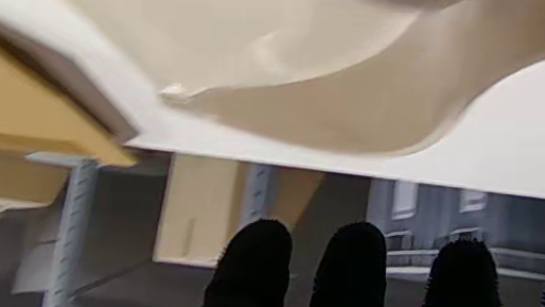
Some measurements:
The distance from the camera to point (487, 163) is 408mm.
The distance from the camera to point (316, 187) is 656mm.
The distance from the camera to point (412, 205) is 613mm.
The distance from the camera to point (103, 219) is 765mm.
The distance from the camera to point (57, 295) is 756mm.
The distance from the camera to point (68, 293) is 756mm.
